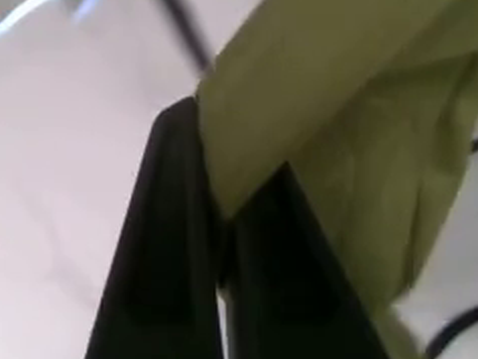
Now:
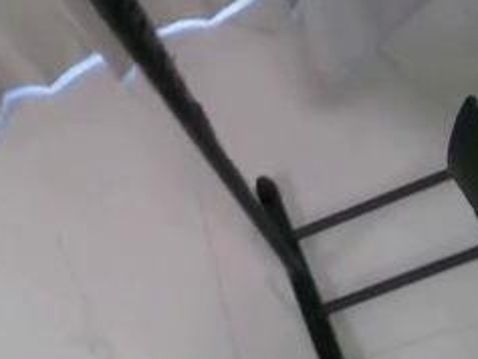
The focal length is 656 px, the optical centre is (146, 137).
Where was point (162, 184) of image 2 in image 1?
[125, 116]
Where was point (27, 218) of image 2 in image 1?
out of view
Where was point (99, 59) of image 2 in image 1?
out of view
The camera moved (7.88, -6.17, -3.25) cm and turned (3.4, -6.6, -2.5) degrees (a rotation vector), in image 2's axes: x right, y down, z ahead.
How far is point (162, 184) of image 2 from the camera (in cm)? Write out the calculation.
Match in image 1: (125, 116)
Lens distortion: small
Without the rotation = (125, 116) rotated by (-3.4, 6.6, 2.5) degrees = (201, 156)
Shift in x = 201 - 162 = 39 px
Pixels from centre = 201 - 146 = 55 px
Depth = (focal length * move right - pixels from centre * move ahead) / shift = (656 * 7.88 - 55 * (-3.25)) / 39 = (5169.28 - (-178.75)) / 39 = 5348.03 / 39 = 137.1 cm
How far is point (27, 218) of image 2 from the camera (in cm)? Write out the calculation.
Match in image 1: out of view, so can't triangulate
Estimated depth ~ 146.5 cm
